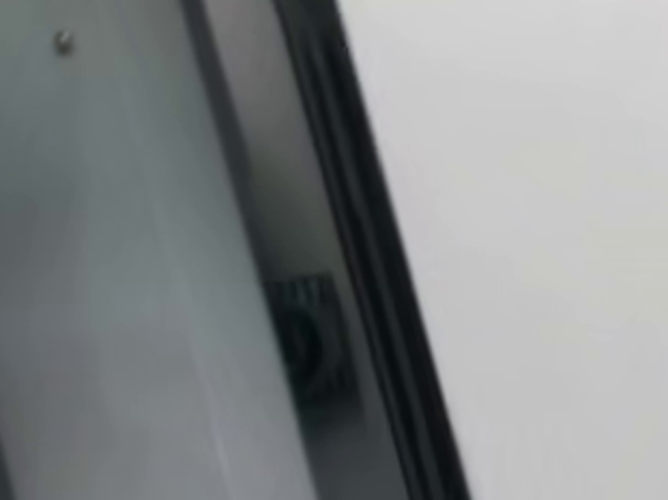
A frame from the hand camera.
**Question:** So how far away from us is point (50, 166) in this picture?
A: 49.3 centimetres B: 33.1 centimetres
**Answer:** B

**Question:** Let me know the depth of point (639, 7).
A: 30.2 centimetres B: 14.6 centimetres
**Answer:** A

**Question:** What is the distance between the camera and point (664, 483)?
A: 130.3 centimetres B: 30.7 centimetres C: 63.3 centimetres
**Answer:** B

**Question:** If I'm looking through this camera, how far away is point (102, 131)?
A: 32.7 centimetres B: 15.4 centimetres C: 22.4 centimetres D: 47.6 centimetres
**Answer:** A

